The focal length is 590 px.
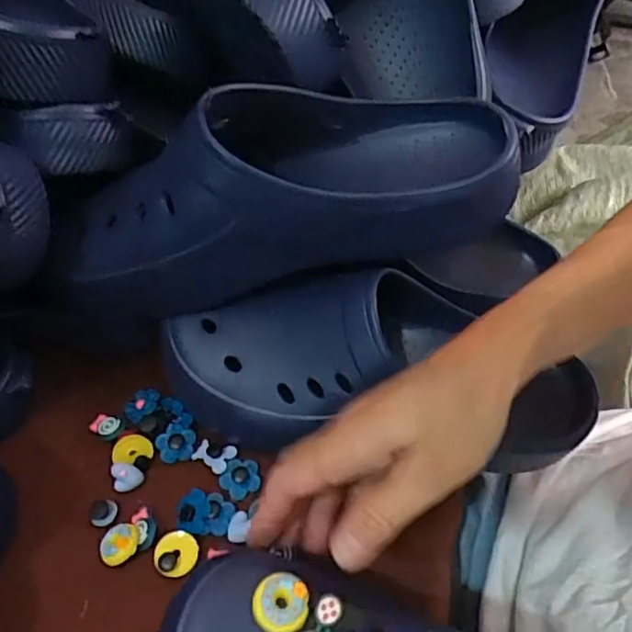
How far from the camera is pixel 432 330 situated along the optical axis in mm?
391

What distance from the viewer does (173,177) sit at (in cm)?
31.3

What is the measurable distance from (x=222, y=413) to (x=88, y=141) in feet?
0.60

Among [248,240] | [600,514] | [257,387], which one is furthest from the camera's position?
[600,514]

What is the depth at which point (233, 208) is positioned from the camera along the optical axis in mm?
304

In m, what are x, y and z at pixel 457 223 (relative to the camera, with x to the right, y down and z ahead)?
(0.077, -0.050, 0.320)

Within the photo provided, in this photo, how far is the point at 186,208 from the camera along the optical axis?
309 millimetres

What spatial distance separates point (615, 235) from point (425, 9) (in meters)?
0.21

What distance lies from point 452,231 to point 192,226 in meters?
0.14

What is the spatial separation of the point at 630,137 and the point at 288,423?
0.83 meters

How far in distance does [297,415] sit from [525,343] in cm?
14.3

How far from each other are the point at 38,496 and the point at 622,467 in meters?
0.39

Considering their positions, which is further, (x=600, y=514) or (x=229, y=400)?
(x=600, y=514)

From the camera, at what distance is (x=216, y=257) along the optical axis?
328mm

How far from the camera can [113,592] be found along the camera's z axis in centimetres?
33.2

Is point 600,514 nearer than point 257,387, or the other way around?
point 257,387

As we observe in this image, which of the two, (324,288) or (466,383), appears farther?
(324,288)

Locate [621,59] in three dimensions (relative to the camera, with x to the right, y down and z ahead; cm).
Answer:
(91.0, -76.5, 174.9)

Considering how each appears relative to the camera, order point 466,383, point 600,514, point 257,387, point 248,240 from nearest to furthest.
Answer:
point 466,383 < point 248,240 < point 257,387 < point 600,514

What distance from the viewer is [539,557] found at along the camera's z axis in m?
0.39

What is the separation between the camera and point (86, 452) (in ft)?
1.24

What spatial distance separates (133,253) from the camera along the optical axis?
332mm

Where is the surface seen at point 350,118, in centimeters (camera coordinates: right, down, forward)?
(2.1, -12.1, 35.9)
